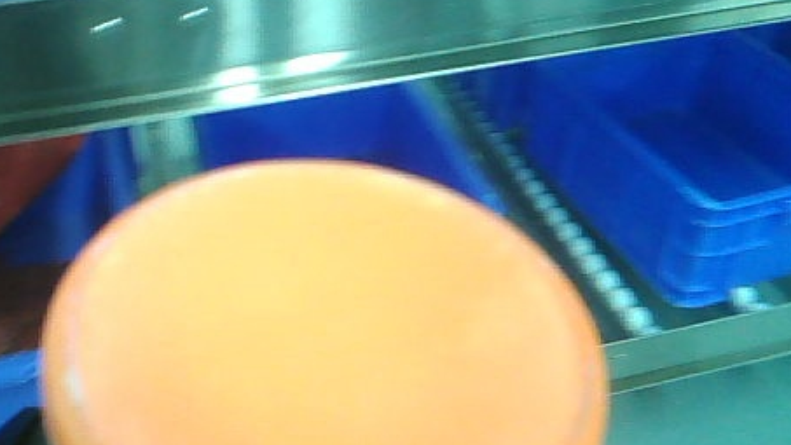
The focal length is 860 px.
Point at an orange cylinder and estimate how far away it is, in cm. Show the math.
Pixel: (327, 409)
Endpoints: (44, 416), (606, 416)
Size in pixels = 606 − 44 = 562 px
True size ≈ 4.8 cm
Distance = focal length × true size ÷ size in pixels = 860 × 4.8 ÷ 562 = 7.3 cm
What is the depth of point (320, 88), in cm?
61.7
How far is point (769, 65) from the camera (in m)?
1.23
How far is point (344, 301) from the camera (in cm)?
8.2
